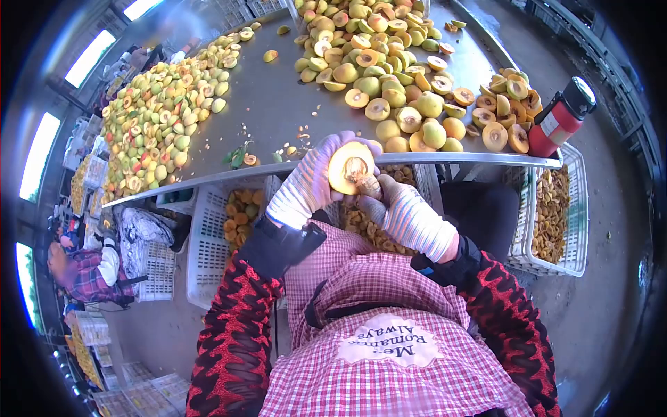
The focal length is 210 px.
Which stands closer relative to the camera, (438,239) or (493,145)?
(438,239)

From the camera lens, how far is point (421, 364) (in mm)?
154

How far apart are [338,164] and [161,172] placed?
2.463 ft

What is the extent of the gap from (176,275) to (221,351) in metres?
1.191

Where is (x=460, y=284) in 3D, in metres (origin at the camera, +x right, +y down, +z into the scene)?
(0.154, 0.090, 0.236)

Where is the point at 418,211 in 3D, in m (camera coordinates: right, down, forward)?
(0.093, -0.004, 0.246)

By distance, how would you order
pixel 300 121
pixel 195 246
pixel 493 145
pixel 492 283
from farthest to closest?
pixel 195 246 > pixel 300 121 > pixel 493 145 > pixel 492 283

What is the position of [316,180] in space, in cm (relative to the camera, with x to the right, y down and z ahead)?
(-2.9, -4.1, 25.4)

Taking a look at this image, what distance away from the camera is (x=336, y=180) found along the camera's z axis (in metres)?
0.266

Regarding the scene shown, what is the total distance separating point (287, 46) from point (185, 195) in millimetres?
766

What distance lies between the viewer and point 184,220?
3.301 feet

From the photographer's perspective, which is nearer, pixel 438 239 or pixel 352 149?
pixel 438 239

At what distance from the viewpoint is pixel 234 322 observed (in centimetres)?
21.6

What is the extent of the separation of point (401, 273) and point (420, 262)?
0.249 ft

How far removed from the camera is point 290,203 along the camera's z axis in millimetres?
260

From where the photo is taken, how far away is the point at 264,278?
25.7 cm

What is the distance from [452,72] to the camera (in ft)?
1.628

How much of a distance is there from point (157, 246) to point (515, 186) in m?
1.782

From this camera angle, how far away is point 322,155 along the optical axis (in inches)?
9.72

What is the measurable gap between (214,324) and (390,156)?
0.413m

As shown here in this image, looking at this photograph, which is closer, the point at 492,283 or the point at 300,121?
the point at 492,283

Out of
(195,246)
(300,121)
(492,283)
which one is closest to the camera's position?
(492,283)

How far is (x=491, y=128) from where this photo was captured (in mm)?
381
